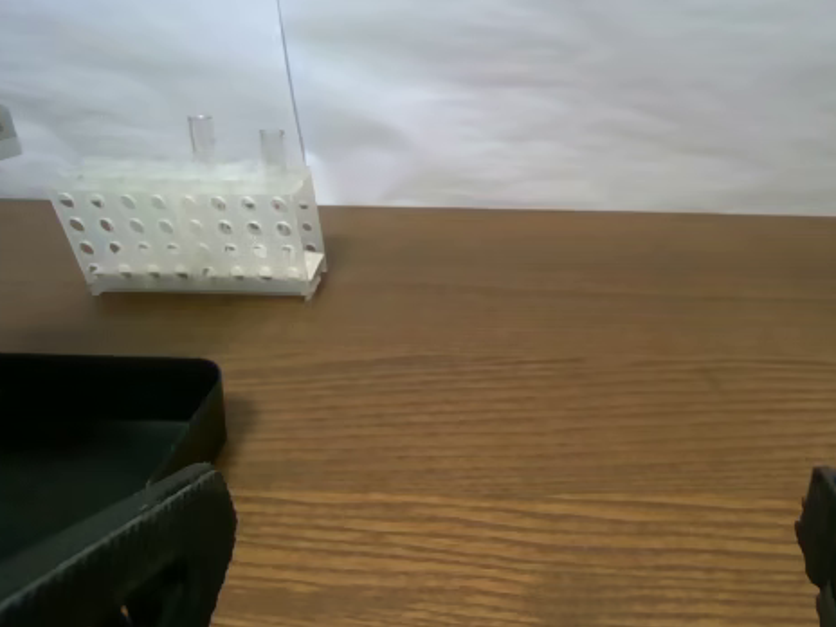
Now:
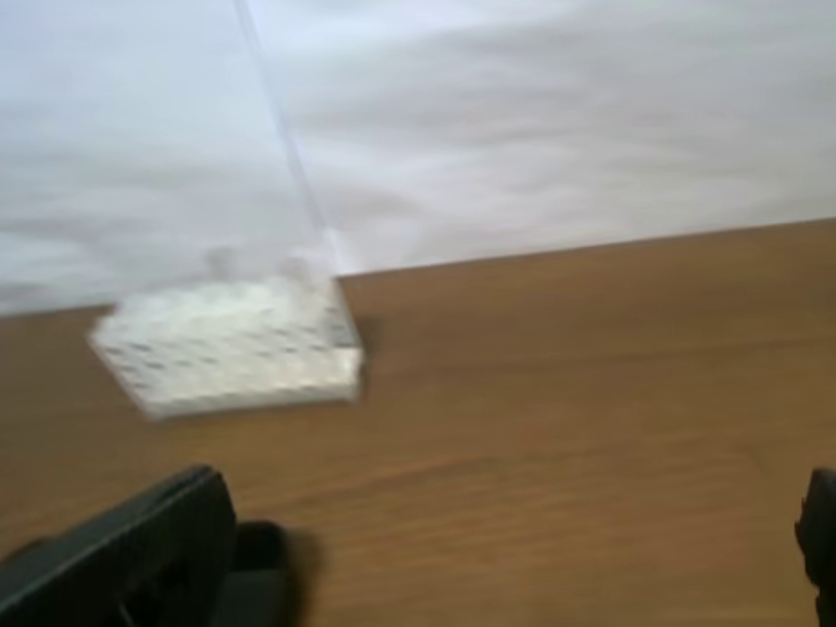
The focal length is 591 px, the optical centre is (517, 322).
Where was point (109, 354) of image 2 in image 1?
[59, 205]
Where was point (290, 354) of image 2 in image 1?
[253, 234]
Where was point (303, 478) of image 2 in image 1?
[244, 353]
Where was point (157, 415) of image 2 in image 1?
[98, 287]
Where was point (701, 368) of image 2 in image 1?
[666, 310]
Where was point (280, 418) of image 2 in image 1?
[229, 305]
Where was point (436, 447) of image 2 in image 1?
[390, 342]
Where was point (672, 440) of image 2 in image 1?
[631, 360]
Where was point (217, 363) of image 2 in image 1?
[174, 232]
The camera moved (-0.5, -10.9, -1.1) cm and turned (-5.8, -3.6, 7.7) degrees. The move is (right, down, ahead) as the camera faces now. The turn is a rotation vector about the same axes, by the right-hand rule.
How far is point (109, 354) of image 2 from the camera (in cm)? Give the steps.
In image 1: (59, 205)
Lens distortion: small
Corrected for the turn = (59, 205) rotated by (5.8, 3.6, -7.7) degrees = (93, 208)
Shift in y = 208 - 354 = -146 px
Pixels from centre = 208 - 322 = -114 px
Depth = (focal length * move down - pixels from centre * move ahead) / shift = (591 * (-10.9) - (-114) * (-1.1)) / (-146) = (-6441.9 - 125.4) / (-146) = -6567.3 / (-146) = 45.0 cm
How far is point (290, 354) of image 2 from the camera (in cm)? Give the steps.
In image 1: (253, 234)
Lens distortion: small
Corrected for the turn = (253, 234) rotated by (5.8, 3.6, -7.7) degrees = (279, 209)
Shift in y = 209 - 354 = -145 px
Pixels from centre = 209 - 322 = -113 px
Depth = (focal length * move down - pixels from centre * move ahead) / shift = (591 * (-10.9) - (-113) * (-1.1)) / (-145) = (-6441.9 - 124.3) / (-145) = -6566.2 / (-145) = 45.3 cm
